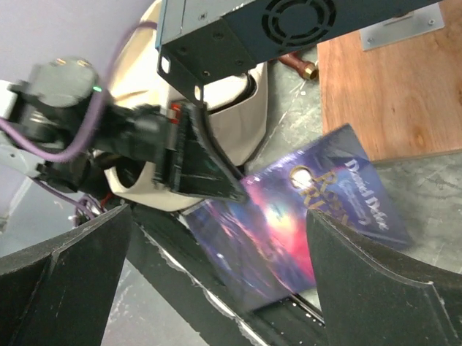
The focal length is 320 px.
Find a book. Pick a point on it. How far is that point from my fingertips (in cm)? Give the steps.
Where the fingertips would meet: at (217, 213), depth ≈ 14.9 cm
Book: at (323, 179), depth ≈ 33.6 cm
Forward = object depth - fingertip depth = 33.6 - 14.9 = 18.7 cm
Right of the fingertips ≈ 10.5 cm
Down from the fingertips ≈ -1.3 cm
Straight-line distance = √(forward² + right² + down²) = √(18.7² + 10.5² + (-1.3)²) = 21.5 cm
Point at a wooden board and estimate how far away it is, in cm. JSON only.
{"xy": [429, 94], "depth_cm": 38.8}
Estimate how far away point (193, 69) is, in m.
0.195
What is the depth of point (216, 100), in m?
0.443
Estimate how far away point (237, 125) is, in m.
0.460
